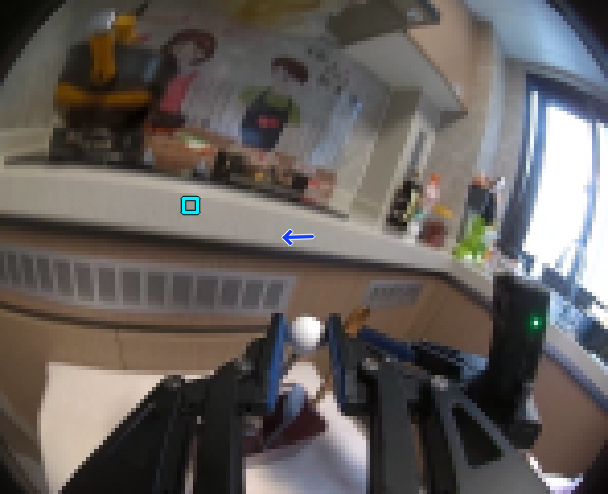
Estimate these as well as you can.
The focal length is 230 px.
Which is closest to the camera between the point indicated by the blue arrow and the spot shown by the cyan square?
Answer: spot shown by the cyan square
